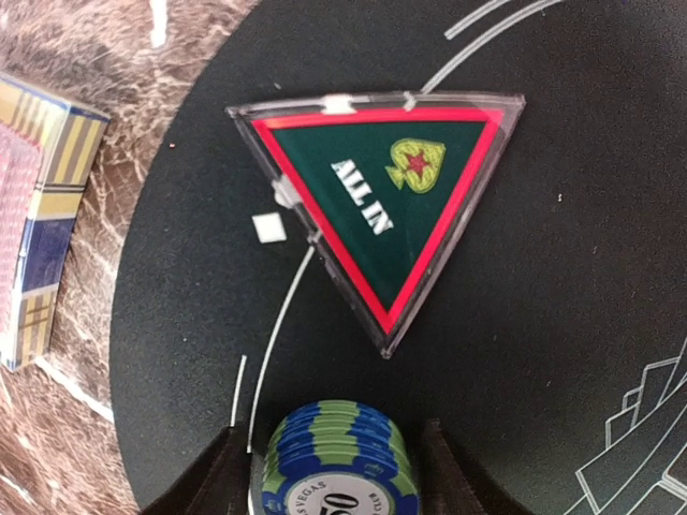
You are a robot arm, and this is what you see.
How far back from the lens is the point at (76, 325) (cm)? 10.2 cm
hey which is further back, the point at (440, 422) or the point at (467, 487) The point at (440, 422)
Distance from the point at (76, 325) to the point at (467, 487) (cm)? 12.4 cm
